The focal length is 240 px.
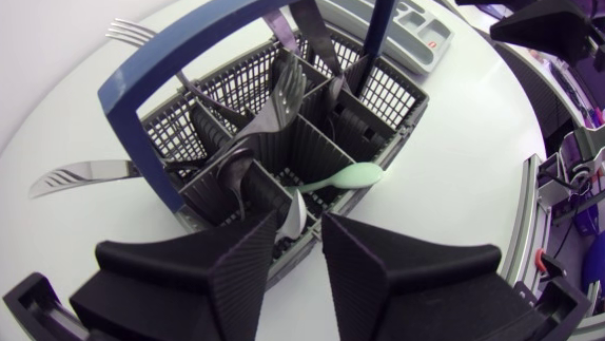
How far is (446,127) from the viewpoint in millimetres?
343

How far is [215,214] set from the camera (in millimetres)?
188

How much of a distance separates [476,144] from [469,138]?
19 millimetres

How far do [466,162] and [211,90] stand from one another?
0.371 metres

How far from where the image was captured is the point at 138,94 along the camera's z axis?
60 millimetres

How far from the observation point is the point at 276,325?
20.7 centimetres

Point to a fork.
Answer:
[129, 30]

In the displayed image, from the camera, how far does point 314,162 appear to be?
0.669 feet

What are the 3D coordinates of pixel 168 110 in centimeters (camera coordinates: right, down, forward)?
(-10.8, -4.7, 16.6)

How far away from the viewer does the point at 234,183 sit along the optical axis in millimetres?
161

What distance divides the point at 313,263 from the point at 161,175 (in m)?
0.188

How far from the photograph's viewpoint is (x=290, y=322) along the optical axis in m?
0.210

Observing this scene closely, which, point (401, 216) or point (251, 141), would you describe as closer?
point (251, 141)

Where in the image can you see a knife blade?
(76,178)

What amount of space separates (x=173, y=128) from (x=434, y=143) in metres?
0.345

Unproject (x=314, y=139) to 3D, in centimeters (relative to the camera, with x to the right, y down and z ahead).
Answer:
(0.9, -2.3, 18.2)

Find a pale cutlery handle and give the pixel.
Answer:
(292, 216)

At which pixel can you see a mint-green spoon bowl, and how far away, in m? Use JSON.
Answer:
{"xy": [356, 176], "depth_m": 0.148}

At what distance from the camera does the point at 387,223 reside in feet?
0.873

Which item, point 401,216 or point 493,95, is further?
point 493,95
